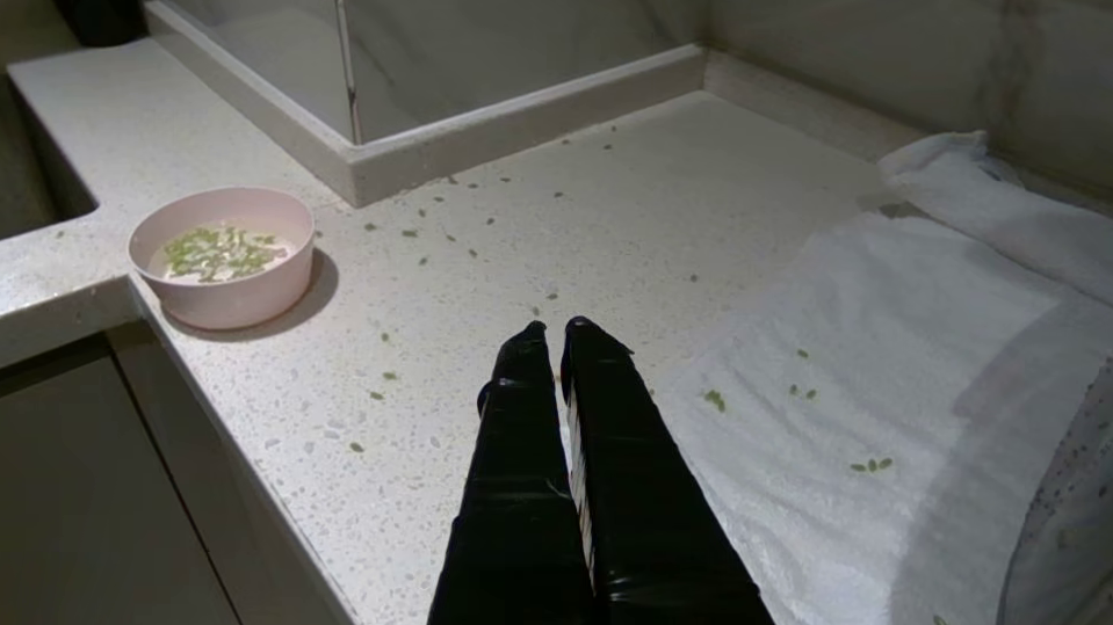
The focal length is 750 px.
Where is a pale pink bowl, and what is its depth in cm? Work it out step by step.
Location: (229, 304)
Endpoints: (130, 258), (311, 258)
Size in the image = 311 - 130 = 181 px
Actual size ≈ 12.0 cm
Distance = focal length · actual size / size in the image = 750 · 12.0 / 181 = 49.7 cm
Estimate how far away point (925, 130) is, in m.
0.636
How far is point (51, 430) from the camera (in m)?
0.583
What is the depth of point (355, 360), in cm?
47.2
